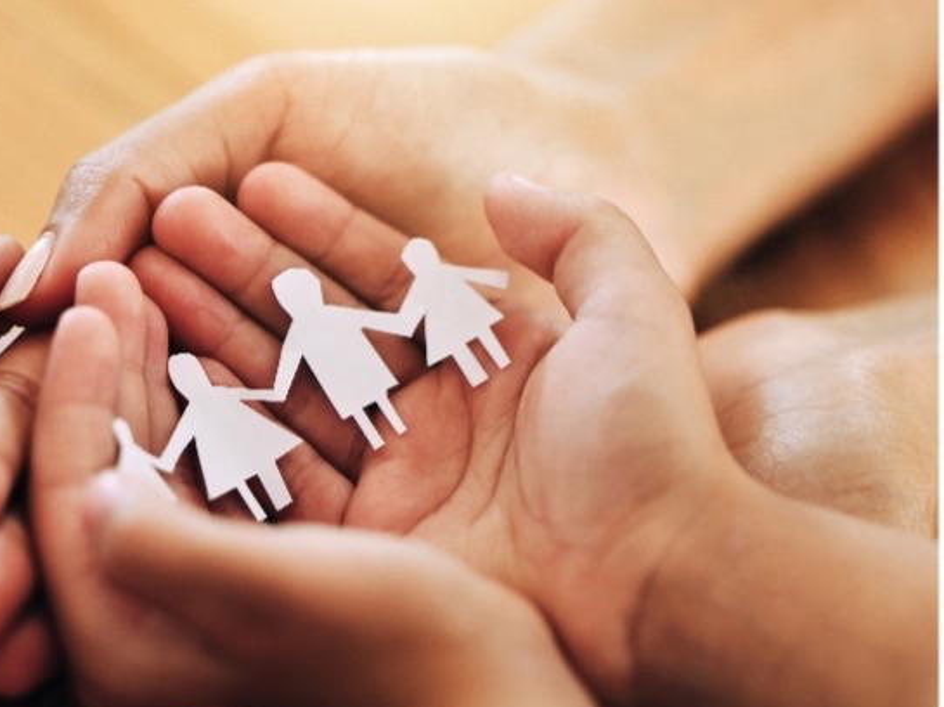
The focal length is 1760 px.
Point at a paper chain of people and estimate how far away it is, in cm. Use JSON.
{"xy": [331, 366], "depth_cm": 35.5}
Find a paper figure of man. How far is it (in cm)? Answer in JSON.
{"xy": [338, 350], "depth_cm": 35.7}
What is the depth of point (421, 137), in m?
0.40
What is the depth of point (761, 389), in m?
0.39
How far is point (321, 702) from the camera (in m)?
0.29
